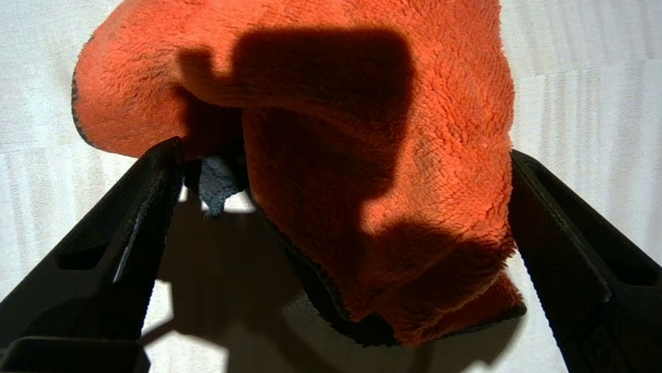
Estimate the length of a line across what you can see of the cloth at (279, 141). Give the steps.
Physical size ~ 12.5 cm
Edge pixels: (88, 141), (509, 141)
Size in the image = 509 - 88 = 421 px
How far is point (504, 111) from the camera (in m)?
0.103
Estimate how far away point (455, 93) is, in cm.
10.1
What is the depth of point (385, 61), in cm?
10.1
